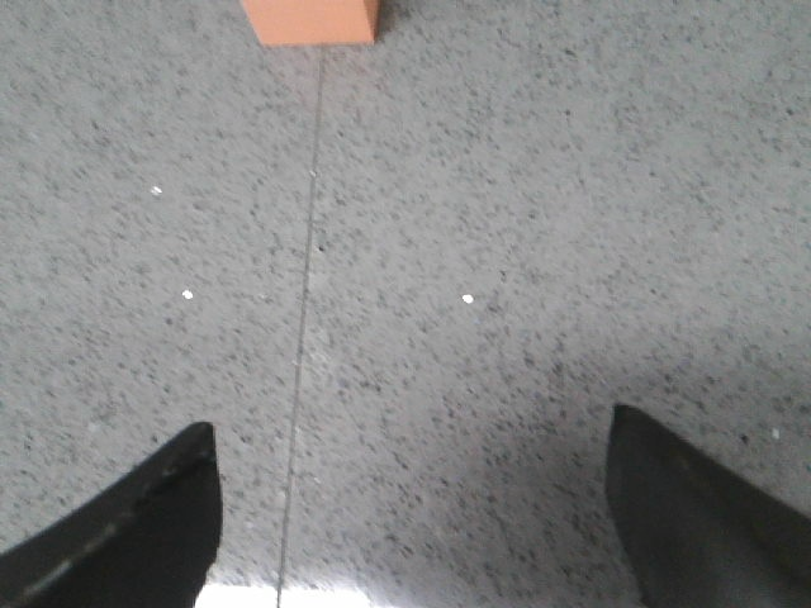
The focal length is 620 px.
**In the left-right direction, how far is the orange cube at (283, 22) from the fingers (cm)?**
6.4 centimetres left

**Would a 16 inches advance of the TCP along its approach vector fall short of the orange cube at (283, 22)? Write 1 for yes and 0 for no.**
0

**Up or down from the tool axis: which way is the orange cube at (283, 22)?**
up

